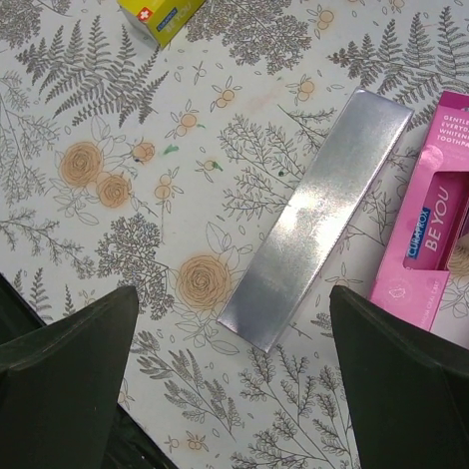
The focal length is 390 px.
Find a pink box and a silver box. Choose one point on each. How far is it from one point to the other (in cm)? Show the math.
Pink box: at (411, 279), depth ≈ 22.3 cm
Silver box: at (367, 130), depth ≈ 23.2 cm
Gap across the image ≈ 9.1 cm
Depth gap = 23.2 − 22.3 = 0.9 cm
Straight-line distance = √(gap across the image² + depth gap²) = √(9.1² + 0.9²) = 9.1 cm
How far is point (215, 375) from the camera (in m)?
0.27
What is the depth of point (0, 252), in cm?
32.9
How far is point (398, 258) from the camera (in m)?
0.23
